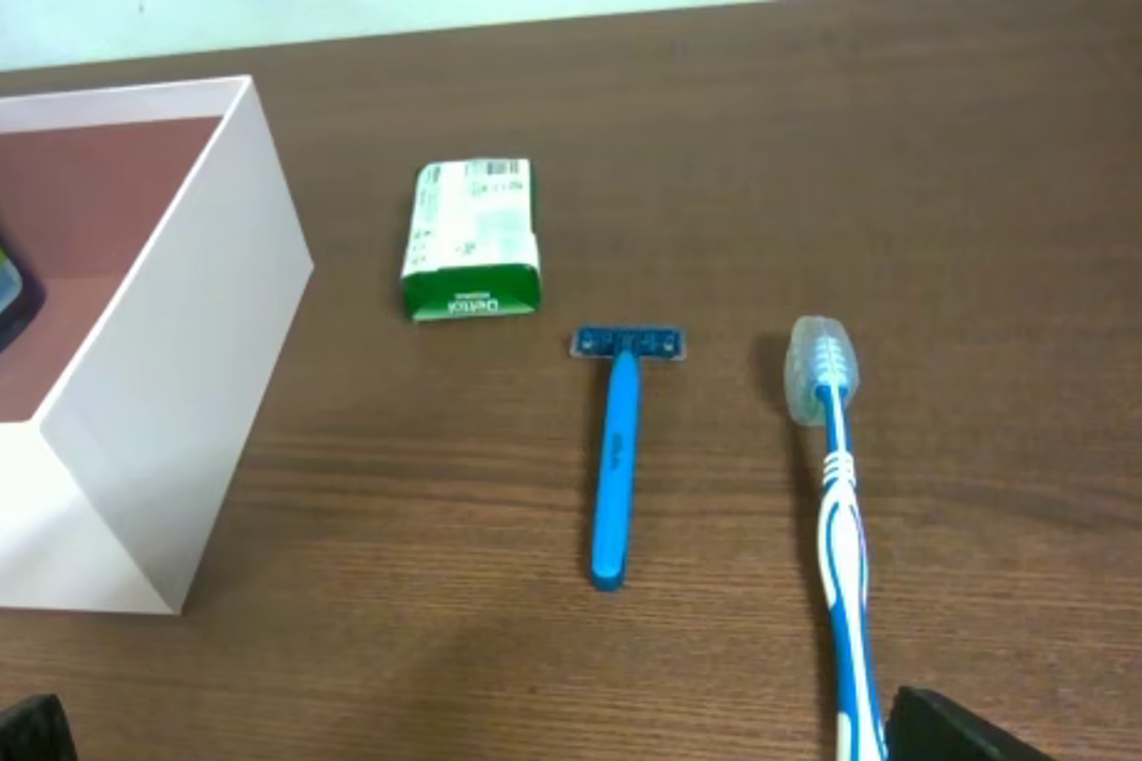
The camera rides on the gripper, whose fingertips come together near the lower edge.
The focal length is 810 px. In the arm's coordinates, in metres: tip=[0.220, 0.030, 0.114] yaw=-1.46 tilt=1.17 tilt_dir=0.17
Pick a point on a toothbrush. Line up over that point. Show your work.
Toothbrush: pixel (824, 371)
Spot straight below the gripper: below the picture
Offset right in the picture ≈ 0.108 m
Offset up in the picture ≈ 0.163 m
Picture right, in the arm's axes = (cos(yaw), sin(yaw)) = (cos(-1.46), sin(-1.46)) = (0.111, -0.994)
Picture up, in the arm's axes = (-sin(yaw), cos(yaw)) = (0.994, 0.111)
Move = offset right × picture right + offset up × picture up = 0.108 × (0.111, -0.994) + 0.163 × (0.994, 0.111) = (0.174, -0.089) m
Goal = tip + move = (0.220, 0.030) + (0.174, -0.089) = (0.394, -0.059) m
Distance to move = √(0.174² + (-0.089)²) = 0.195 m
Lined up already (within 0.02 m)? 0.195 ≥ 0.02, so no
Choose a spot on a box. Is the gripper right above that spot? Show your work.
Box: pixel (11, 493)
Spot straight below the gripper: below the picture
Offset right in the picture ≈ -0.130 m
Offset up in the picture ≈ 0.097 m
Picture right, in the arm's axes = (cos(yaw), sin(yaw)) = (cos(-1.46), sin(-1.46)) = (0.111, -0.994)
Picture up, in the arm's axes = (-sin(yaw), cos(yaw)) = (0.994, 0.111)
Move = offset right × picture right + offset up × picture up = -0.130 × (0.111, -0.994) + 0.097 × (0.994, 0.111) = (0.082, 0.140) m
Goal = tip + move = (0.220, 0.030) + (0.082, 0.140) = (0.302, 0.170) m
Distance to move = √(0.082² + 0.140²) = 0.162 m
Lined up (within 0.02 m)? 0.162 ≥ 0.02, so no
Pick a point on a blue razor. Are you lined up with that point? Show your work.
Blue razor: pixel (625, 344)
Spot straight below the gripper: below the picture
Offset right in the picture ≈ 0.047 m
Offset up in the picture ≈ 0.201 m
Picture right, in the arm's axes = (cos(yaw), sin(yaw)) = (cos(-1.46), sin(-1.46)) = (0.111, -0.994)
Picture up, in the arm's axes = (-sin(yaw), cos(yaw)) = (0.994, 0.111)
Move = offset right × picture right + offset up × picture up = 0.047 × (0.111, -0.994) + 0.201 × (0.994, 0.111) = (0.205, -0.024) m
Goal = tip + move = (0.220, 0.030) + (0.205, -0.024) = (0.425, 0.006) m
Distance to move = √(0.205² + (-0.024)²) = 0.206 m
Lined up (within 0.02 m)? 0.206 ≥ 0.02, so no
